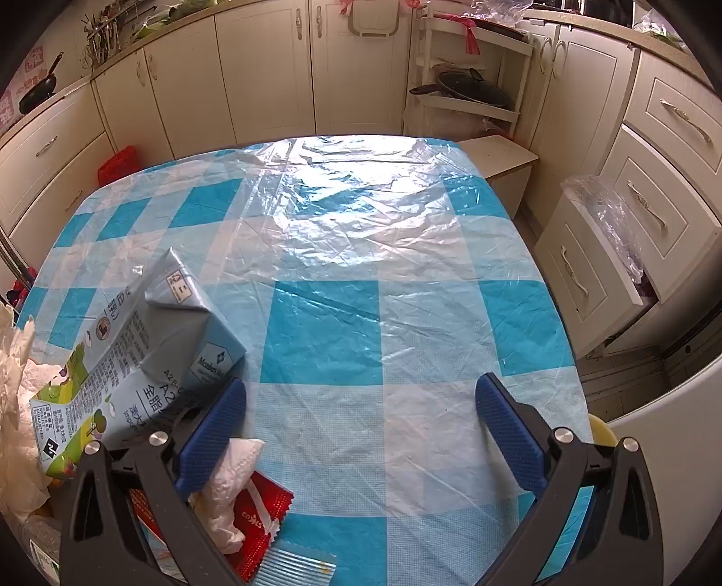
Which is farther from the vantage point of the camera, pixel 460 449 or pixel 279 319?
pixel 279 319

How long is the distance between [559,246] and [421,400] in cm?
63.8

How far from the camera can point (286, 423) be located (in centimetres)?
10.5

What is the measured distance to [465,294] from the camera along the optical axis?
0.462ft

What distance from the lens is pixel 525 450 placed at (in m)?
0.07

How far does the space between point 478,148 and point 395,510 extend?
0.79 m

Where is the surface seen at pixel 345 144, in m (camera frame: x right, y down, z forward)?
(-0.015, -0.151, 0.236)

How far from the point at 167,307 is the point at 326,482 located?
0.09 meters

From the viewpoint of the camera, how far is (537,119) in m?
0.61

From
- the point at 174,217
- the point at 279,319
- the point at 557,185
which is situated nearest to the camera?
the point at 279,319

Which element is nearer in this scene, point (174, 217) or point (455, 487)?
point (455, 487)

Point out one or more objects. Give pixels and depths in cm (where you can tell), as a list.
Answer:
- red wrapper (260, 514): 7.5 cm
- grey milk carton (136, 352): 8.2 cm
- clear plastic bag (605, 226)
- crumpled tissue (230, 478): 7.1 cm

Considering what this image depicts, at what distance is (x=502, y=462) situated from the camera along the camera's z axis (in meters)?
0.09

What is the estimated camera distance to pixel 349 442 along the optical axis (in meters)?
0.10

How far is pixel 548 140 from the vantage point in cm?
59.0

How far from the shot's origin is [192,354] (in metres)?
0.08

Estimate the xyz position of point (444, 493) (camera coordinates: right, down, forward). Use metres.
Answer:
(0.033, 0.076, 0.087)

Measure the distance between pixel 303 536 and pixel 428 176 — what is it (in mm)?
244
